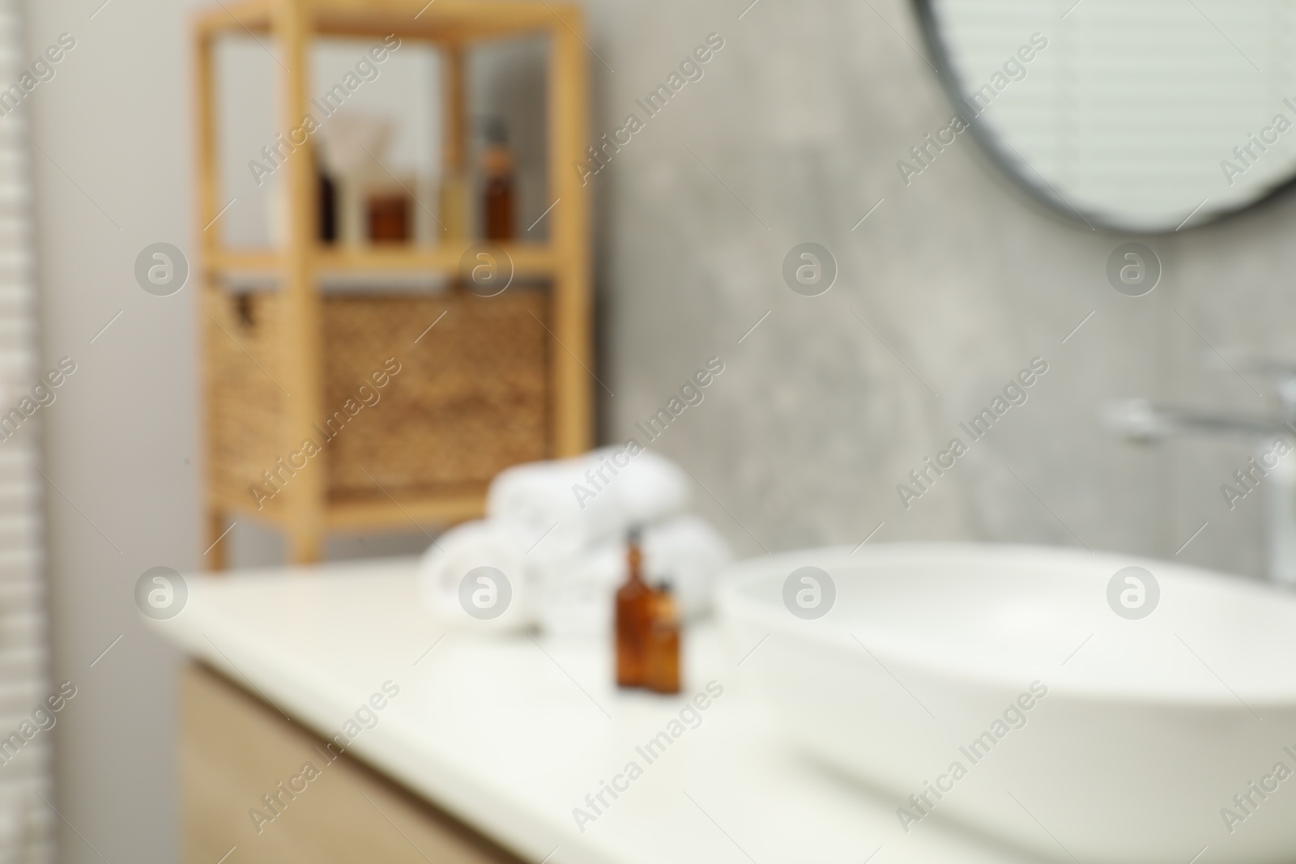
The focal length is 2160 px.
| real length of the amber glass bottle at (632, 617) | 0.4 feet |
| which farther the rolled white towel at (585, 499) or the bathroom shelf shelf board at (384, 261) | the bathroom shelf shelf board |
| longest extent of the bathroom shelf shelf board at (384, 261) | 1.1 feet |
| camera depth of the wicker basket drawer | 6.9 feet |
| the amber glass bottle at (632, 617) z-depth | 5.3 feet |
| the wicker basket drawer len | 1.1 feet |
